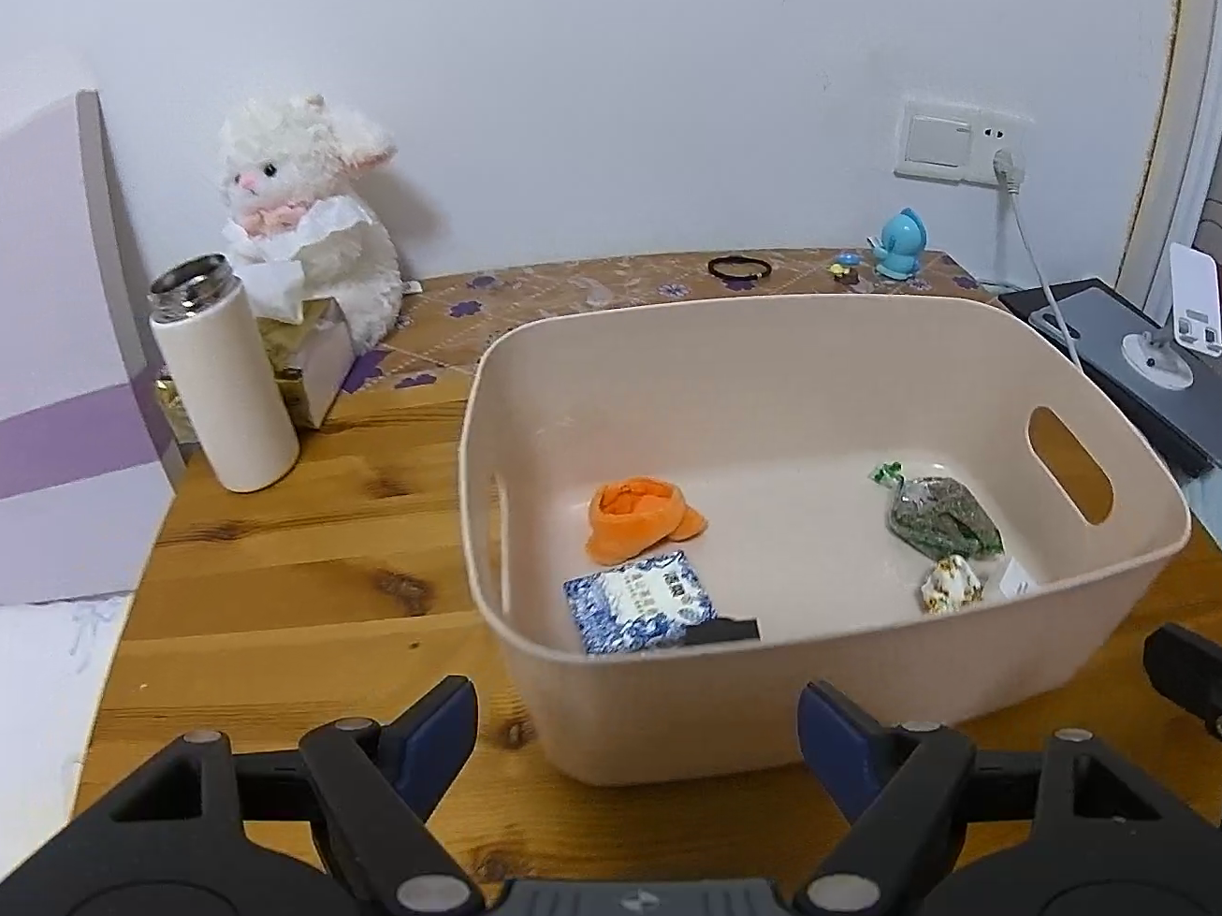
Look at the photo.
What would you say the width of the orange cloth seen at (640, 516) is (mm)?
54 mm
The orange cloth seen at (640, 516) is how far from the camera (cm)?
35.6 cm
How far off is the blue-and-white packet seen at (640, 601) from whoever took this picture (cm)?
32.6 cm
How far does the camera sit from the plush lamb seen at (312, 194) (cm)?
46.3 cm
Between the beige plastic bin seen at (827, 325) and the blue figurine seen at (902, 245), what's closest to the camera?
the beige plastic bin
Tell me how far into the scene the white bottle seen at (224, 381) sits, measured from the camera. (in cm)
36.4 cm
